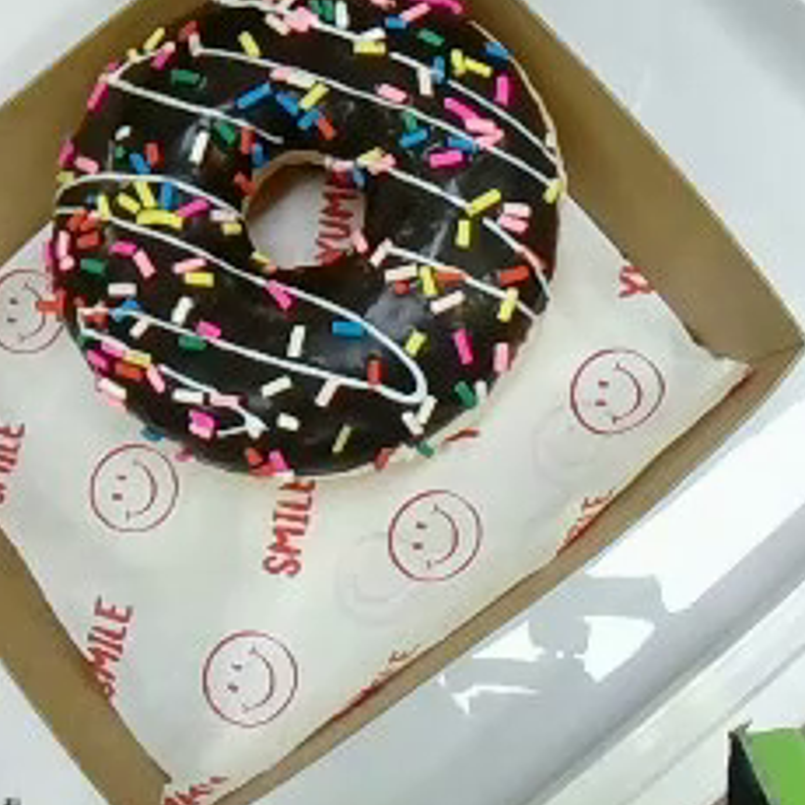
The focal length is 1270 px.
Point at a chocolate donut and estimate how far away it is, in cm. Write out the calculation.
Pixel: (320, 369)
Opposite edges: (58, 199), (555, 252)
Span in the image = sqrt((555 - 58)^2 + (252 - 199)^2) = 500 px
Actual span: about 8.8 cm
Distance = focal length * actual span / span in the image = 1270 * 8.8 / 500 = 22.4 cm
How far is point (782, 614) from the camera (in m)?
0.211
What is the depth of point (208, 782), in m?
0.225
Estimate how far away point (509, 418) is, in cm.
22.8
